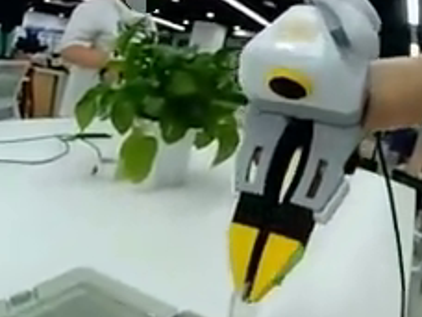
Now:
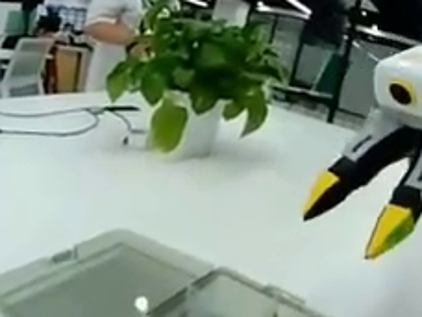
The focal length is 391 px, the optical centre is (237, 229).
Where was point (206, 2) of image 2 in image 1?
[183, 26]
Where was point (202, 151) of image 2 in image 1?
[174, 180]
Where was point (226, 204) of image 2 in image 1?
[195, 238]
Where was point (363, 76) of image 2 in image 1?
hidden
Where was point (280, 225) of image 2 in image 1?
hidden
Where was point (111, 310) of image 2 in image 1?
out of view
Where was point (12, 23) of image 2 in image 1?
out of view
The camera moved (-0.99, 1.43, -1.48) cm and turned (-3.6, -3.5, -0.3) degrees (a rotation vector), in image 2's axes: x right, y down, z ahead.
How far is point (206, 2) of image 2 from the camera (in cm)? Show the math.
In image 1: (183, 26)
Lens distortion: too large to triangulate
Depth: about 510.8 cm
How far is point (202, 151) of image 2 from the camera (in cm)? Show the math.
In image 1: (174, 180)
Lens distortion: small
Without the rotation = (174, 180) rotated by (3.6, 3.5, 0.3) degrees = (198, 155)
Parallax in x = 198 - 202 = -4 px, too small to triangulate
Depth: about 78.7 cm
